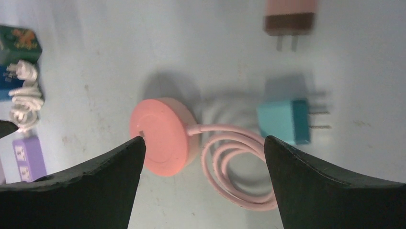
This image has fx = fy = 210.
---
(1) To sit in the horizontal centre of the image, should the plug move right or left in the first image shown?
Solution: left
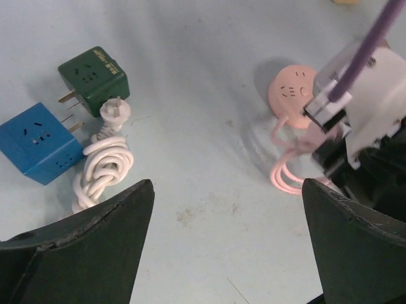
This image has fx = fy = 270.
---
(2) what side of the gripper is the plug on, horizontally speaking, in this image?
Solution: left
